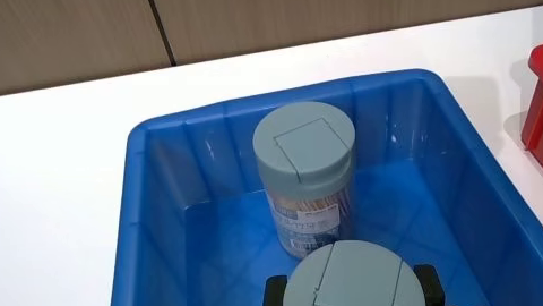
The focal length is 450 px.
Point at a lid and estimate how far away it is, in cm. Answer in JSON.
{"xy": [302, 139], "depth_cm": 20.6}
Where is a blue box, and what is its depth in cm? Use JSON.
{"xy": [199, 249], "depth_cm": 26.0}
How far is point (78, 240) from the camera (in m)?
0.279
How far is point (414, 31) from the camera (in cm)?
43.8
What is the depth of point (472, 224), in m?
0.233
